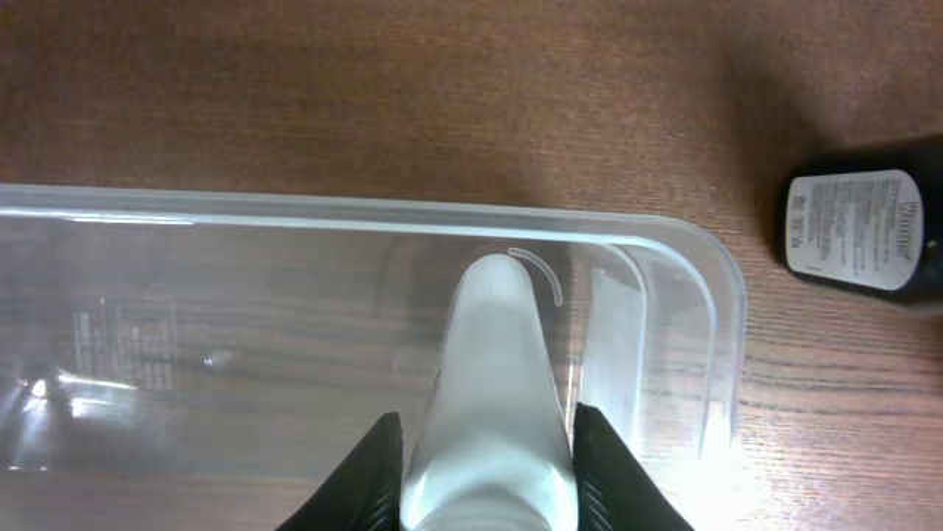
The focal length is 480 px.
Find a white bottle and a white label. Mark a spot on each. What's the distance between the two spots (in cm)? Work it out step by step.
White bottle: at (489, 478), depth: about 7.4 cm
White label: at (856, 211), depth: about 14.6 cm
Offset across the image: about 12.7 cm
Depth offset = 14.6 - 7.4 = 7.2 cm
Distance = sqrt(offset across the image^2 + depth offset^2) = sqrt(12.7^2 + 7.2^2) = 14.6 cm
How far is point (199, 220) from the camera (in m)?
0.194
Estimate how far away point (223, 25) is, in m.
0.185
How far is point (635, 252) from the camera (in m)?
0.190
